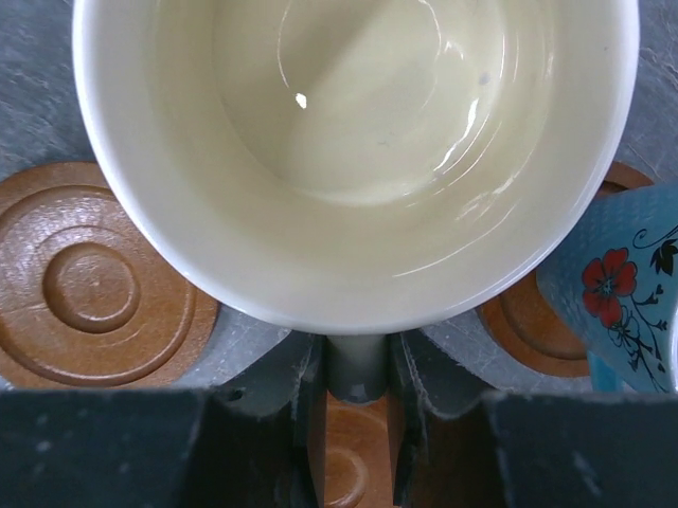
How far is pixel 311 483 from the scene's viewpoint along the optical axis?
0.080 meters

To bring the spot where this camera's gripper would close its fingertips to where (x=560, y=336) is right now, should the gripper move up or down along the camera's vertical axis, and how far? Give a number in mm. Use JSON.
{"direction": "down", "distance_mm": 24}

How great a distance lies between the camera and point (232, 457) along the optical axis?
0.046 metres

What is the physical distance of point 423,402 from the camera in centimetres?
6.8

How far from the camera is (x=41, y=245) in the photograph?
20.1 cm

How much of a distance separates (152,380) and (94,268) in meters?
0.056

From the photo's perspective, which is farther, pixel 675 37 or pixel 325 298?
pixel 675 37

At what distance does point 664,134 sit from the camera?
221 mm

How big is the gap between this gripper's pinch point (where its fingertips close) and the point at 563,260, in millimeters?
92

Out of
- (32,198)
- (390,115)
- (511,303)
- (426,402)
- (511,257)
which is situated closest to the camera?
(426,402)

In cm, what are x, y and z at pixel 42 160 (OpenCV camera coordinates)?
(-12.8, -4.1, 20.5)

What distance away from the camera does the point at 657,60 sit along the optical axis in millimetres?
215

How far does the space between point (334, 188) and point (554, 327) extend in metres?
0.151

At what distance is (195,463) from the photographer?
0.119 ft

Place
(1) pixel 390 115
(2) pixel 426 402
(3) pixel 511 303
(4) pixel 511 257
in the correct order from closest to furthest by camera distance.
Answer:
1. (2) pixel 426 402
2. (4) pixel 511 257
3. (1) pixel 390 115
4. (3) pixel 511 303

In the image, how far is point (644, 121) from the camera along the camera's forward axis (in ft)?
0.721

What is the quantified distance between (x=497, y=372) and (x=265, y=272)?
0.567 ft

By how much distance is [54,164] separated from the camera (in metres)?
0.193

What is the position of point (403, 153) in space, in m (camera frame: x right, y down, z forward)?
(0.020, -0.030, 0.138)

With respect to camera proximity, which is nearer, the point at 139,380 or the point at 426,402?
the point at 426,402

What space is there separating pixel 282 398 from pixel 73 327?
0.576 ft

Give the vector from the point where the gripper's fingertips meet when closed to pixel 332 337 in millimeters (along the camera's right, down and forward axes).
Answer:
(-8, 3, -36)

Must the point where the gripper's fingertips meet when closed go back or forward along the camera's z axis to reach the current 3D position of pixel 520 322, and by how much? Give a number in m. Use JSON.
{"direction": "forward", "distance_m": 0.074}

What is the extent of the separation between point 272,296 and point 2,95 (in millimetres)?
177

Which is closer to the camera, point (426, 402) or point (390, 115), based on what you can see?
point (426, 402)

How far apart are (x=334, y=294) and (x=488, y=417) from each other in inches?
2.79

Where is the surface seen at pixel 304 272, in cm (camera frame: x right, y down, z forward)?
(-0.8, 0.4, 10.9)
